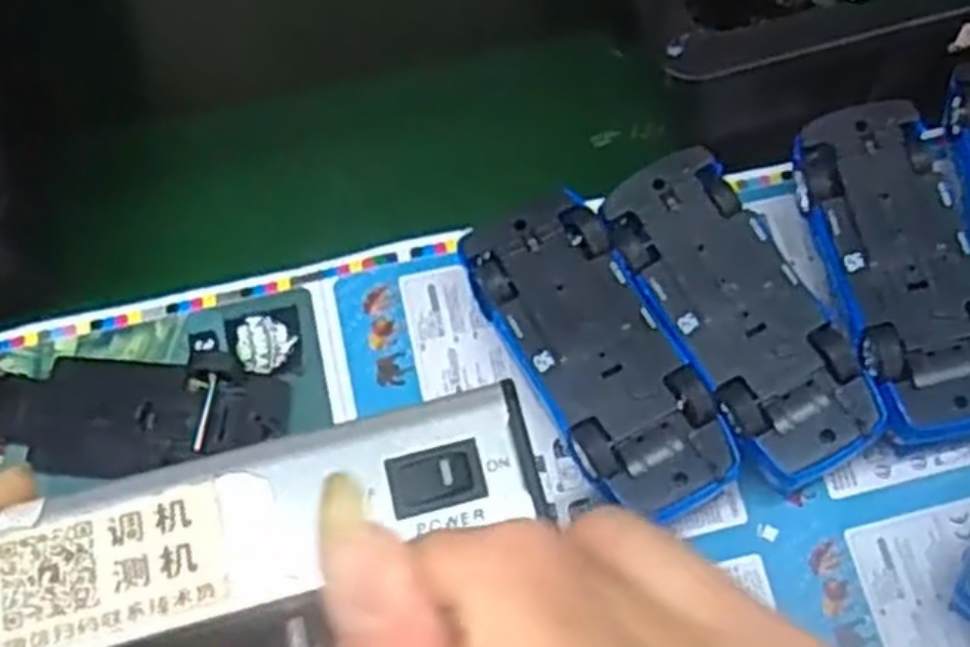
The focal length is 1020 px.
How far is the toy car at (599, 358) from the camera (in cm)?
37.7
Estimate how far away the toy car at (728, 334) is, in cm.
38.3
